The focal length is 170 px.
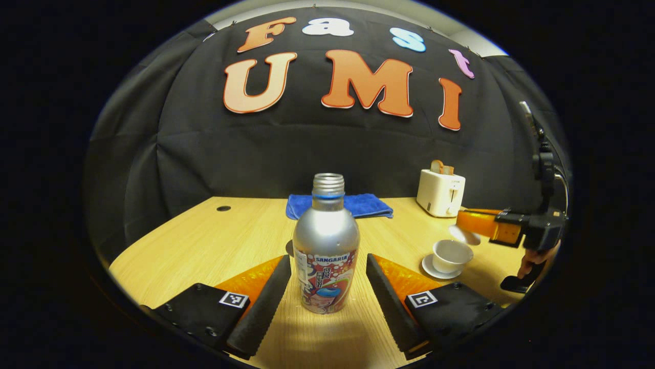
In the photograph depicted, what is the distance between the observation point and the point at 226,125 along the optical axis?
52.6cm

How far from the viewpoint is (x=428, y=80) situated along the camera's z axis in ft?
1.600

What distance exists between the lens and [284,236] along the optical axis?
1.251ft

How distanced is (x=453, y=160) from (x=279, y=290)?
0.923 meters

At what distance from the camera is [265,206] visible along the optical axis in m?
0.565

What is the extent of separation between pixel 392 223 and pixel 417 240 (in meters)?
0.116

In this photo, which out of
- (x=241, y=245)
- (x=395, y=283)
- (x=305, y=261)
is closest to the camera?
(x=395, y=283)

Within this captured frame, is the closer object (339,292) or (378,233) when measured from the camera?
(339,292)

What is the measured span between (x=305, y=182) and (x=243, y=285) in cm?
56.9

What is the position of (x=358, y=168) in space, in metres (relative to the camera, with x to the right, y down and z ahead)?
(0.129, -0.087, 0.641)

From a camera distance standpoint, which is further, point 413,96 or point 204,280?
point 413,96

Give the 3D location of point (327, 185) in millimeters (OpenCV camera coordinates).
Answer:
(1, -2, 134)

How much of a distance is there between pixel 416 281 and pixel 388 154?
615 millimetres

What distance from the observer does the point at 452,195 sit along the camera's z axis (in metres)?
0.467

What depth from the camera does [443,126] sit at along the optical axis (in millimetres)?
575

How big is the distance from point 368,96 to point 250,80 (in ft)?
1.577

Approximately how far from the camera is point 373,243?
359 millimetres

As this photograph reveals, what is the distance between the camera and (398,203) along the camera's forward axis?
641 millimetres

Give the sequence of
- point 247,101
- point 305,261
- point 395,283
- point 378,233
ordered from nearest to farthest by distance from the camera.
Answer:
point 395,283 → point 305,261 → point 378,233 → point 247,101

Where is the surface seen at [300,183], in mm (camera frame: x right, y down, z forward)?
(-106, -17, 645)

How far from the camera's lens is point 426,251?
30.4 cm

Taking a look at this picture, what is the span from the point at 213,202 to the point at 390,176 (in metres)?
0.771
